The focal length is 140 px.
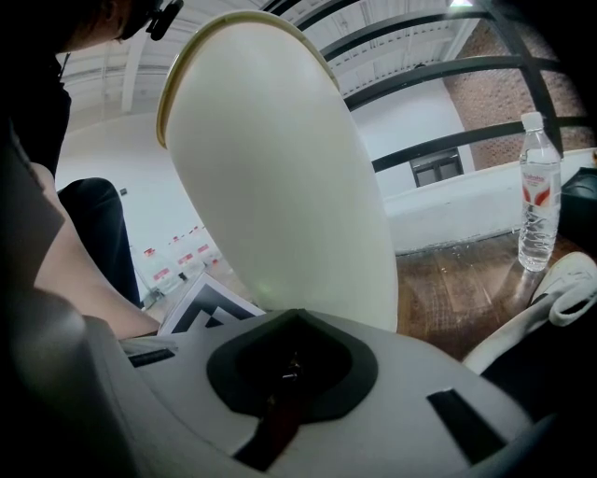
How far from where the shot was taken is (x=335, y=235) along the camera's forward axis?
10.4 cm

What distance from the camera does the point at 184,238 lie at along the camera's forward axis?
5.764 ft

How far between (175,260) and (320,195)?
7.585ft

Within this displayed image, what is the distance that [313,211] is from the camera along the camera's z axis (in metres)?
0.099

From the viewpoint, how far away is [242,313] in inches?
3.54

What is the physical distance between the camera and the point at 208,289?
0.085 metres

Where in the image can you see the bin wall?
[281, 187]

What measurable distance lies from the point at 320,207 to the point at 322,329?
80mm

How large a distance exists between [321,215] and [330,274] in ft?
0.138

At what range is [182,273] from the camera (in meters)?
1.630

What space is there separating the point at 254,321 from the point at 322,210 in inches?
3.58

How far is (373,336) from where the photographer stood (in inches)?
2.46

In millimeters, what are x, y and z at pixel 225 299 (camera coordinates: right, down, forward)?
(-51, 44, 88)

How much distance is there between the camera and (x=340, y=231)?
104mm

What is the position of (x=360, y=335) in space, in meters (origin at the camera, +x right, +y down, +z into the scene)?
(0.035, 0.054, 0.065)

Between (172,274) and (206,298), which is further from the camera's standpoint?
(172,274)
